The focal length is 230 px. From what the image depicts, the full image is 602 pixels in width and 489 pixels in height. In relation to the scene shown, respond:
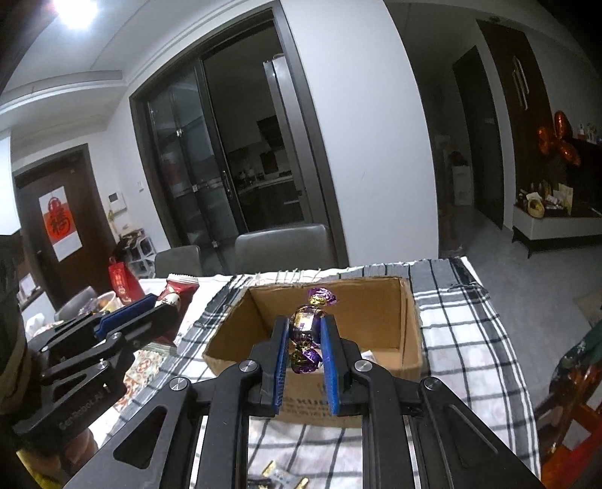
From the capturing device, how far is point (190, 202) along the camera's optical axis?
1.769m

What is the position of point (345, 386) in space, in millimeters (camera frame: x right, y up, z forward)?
(14, -44, 71)

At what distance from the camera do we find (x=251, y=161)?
366.1 cm

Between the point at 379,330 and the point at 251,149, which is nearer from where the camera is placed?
the point at 379,330

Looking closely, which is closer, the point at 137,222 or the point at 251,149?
the point at 137,222

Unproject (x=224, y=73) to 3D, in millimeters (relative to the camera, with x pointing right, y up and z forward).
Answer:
(-1122, 2580, 2310)

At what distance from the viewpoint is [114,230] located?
177.1 centimetres

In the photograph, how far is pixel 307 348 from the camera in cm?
11.9

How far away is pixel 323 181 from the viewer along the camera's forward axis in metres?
1.301

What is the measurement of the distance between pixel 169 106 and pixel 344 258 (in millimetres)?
1880

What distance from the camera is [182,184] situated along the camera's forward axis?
1.699 meters

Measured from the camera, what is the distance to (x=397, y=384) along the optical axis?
0.233 feet

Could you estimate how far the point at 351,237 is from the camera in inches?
55.86

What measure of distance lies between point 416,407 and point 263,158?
402.0 cm

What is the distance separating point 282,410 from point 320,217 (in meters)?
1.415

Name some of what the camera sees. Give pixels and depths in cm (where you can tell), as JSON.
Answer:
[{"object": "purple foil candy", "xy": [305, 327], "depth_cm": 12.0}, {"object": "box", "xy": [410, 327]}, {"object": "cloth", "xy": [470, 339], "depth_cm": 30.7}]

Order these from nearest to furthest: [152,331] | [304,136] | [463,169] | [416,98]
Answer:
[152,331], [416,98], [304,136], [463,169]

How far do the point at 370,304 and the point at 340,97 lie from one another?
1185 millimetres
